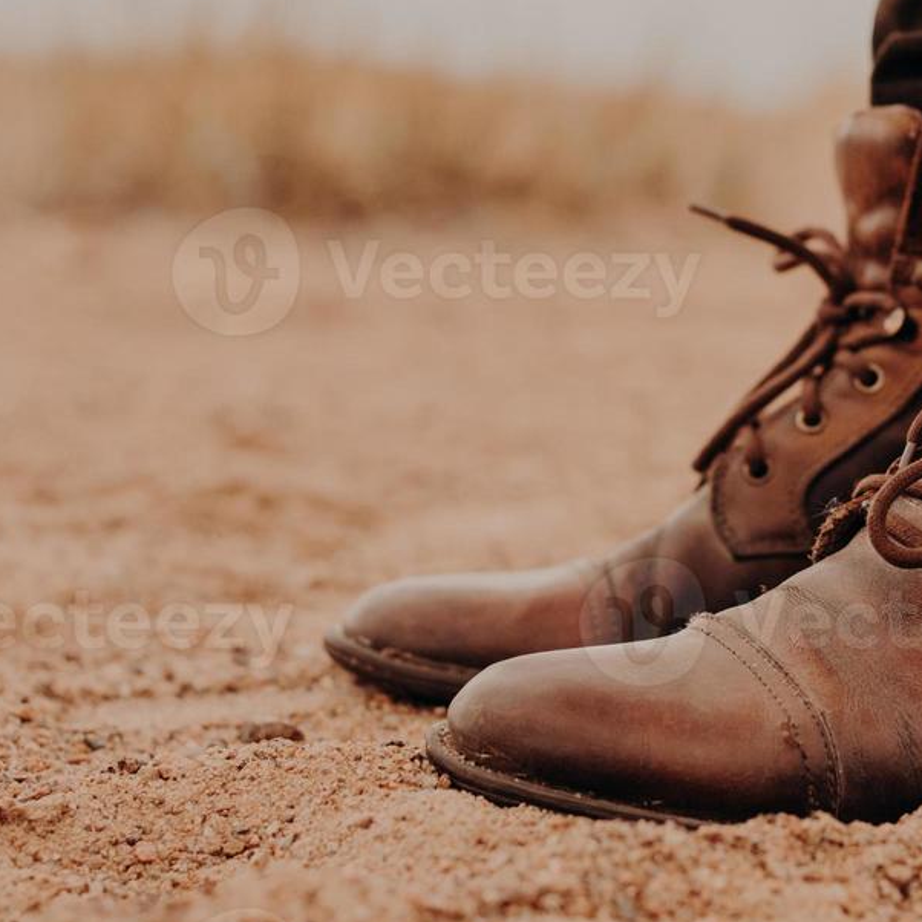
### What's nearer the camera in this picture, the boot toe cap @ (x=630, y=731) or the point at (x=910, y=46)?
the boot toe cap @ (x=630, y=731)

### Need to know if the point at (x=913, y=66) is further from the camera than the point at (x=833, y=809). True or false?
true

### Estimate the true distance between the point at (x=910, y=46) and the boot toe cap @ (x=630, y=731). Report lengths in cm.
30.4 cm

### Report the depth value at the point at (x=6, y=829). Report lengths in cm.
65.2 cm

